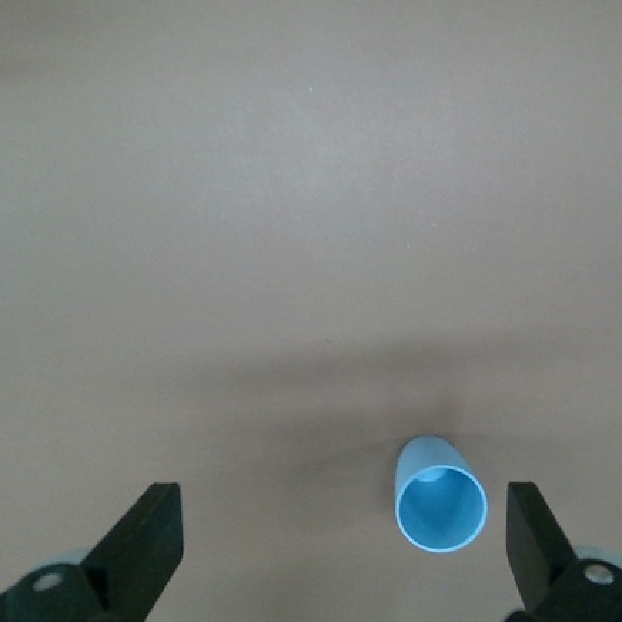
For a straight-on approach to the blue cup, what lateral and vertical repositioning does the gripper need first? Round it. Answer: Right 3 inches, down 7 inches
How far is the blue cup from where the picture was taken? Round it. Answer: Around 21 inches
